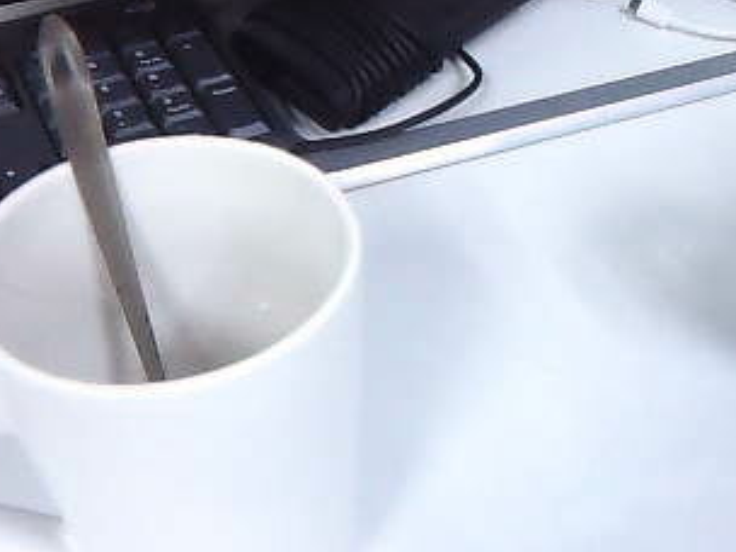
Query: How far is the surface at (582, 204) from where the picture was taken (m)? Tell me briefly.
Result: The surface at (582, 204) lies at roughly 0.445 m from the camera.
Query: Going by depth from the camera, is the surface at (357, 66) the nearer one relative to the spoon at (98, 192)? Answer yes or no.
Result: no
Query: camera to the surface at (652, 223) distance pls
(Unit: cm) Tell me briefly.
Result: The range from the camera to the surface at (652, 223) is 43.4 cm.
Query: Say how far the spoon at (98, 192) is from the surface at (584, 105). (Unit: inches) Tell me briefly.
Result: A string stretched from the spoon at (98, 192) to the surface at (584, 105) would measure 10.5 in.
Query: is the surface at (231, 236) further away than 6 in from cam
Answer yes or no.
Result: yes
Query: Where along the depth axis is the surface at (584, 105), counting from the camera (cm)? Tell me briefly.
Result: The surface at (584, 105) lies at roughly 48.1 cm from the camera.
